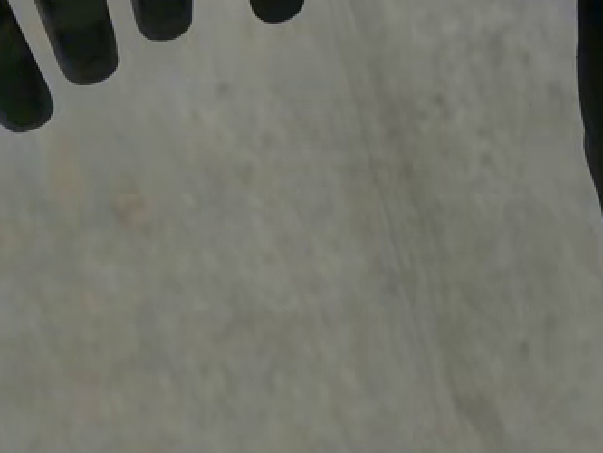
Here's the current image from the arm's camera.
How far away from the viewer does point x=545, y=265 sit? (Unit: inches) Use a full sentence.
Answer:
The camera sees point x=545, y=265 at a depth of 29.5 inches.
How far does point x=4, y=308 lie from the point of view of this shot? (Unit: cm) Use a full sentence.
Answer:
From the viewpoint of this photo, point x=4, y=308 is 65.8 centimeters away.
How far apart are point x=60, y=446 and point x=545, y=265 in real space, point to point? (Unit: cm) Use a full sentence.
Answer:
The real-world distance between point x=60, y=446 and point x=545, y=265 is approximately 52.3 centimeters.
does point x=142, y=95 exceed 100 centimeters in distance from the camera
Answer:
No
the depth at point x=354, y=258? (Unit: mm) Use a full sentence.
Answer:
The distance between the lens and point x=354, y=258 is 715 millimeters.
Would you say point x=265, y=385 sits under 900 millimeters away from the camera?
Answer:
Yes
